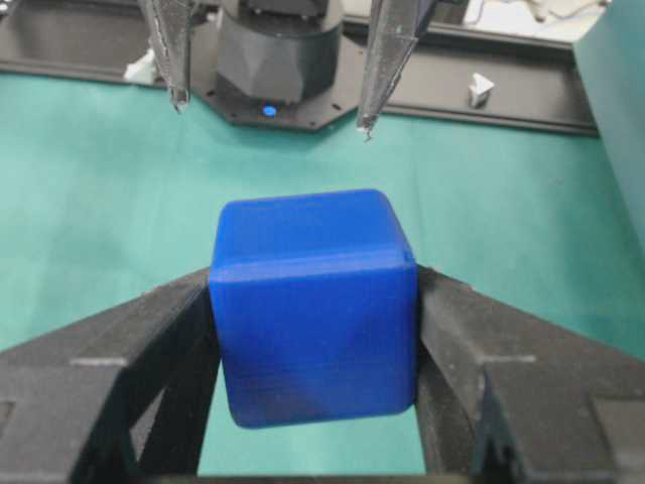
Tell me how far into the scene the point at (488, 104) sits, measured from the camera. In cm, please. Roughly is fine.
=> 71
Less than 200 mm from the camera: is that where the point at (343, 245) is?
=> Yep
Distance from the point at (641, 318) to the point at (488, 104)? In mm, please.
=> 276
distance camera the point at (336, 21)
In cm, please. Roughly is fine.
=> 62
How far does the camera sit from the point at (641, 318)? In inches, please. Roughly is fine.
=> 23
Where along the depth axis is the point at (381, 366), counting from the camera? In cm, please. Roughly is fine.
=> 13
